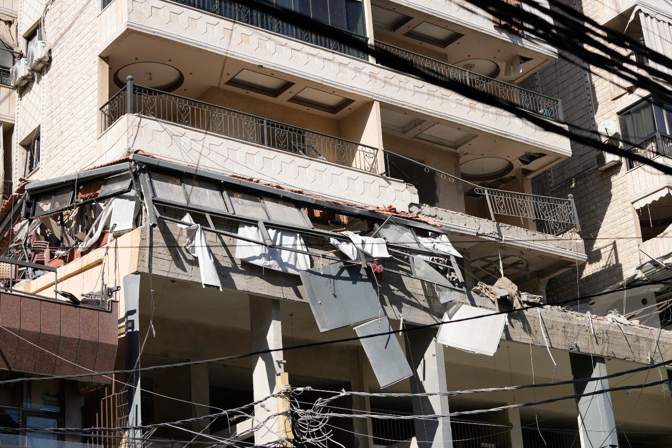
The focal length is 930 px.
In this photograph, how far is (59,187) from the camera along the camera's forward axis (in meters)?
17.2

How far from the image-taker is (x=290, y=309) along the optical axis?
753 inches

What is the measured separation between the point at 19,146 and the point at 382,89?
1046 centimetres

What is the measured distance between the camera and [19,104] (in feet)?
86.6

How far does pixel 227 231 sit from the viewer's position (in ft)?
56.1

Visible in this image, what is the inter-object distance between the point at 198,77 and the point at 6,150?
313 inches

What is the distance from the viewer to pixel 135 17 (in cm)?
2056

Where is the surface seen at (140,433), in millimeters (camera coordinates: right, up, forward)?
(-3120, -3350, 14898)

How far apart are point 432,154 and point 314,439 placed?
1367cm

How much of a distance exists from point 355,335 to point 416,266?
2.37 m

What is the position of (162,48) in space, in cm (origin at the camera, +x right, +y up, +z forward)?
(-398, 402, 2134)

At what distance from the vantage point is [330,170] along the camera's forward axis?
21906mm

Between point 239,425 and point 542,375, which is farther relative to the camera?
point 542,375

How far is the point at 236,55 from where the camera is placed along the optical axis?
21.7 m

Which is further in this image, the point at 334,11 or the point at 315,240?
the point at 334,11

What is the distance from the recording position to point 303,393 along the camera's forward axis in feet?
78.5

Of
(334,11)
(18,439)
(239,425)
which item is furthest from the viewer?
(334,11)

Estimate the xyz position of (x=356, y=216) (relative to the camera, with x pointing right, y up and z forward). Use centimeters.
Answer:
(44, 15, 1959)

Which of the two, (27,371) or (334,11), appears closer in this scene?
(27,371)

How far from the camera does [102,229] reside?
17.1 m

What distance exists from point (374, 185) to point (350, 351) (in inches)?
160

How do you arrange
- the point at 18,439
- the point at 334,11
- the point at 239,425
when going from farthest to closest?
the point at 334,11 → the point at 239,425 → the point at 18,439

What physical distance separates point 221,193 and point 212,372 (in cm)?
520
